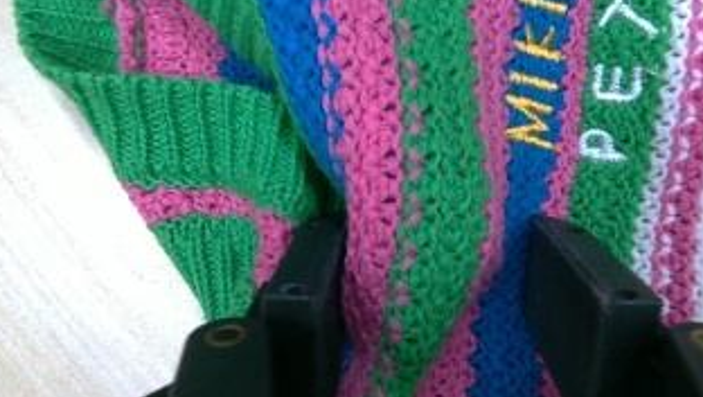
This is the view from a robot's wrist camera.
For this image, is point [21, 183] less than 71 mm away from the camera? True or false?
false
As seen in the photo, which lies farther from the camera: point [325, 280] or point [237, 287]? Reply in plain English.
It would be point [237, 287].
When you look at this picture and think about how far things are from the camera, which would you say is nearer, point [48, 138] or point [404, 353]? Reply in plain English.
Looks like point [404, 353].
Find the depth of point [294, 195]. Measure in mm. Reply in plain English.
The camera is 91 mm from point [294, 195].
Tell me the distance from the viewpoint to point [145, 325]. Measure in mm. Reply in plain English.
About 114 mm from the camera.
